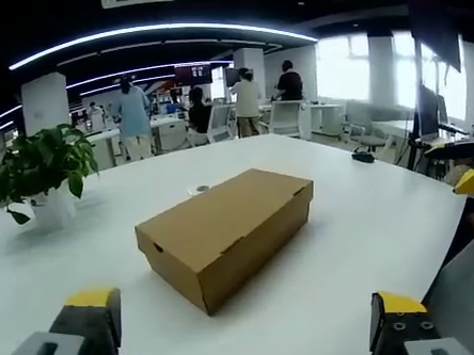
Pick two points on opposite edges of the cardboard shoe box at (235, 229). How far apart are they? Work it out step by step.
Actual size ≈ 16.4 cm
Opposite edges: (201, 193), (266, 261)
Apparent size = √((266 - 201)² + (261 - 193)²) = 94 px
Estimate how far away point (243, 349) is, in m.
0.219
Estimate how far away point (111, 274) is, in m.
0.335
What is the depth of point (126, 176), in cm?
84.5
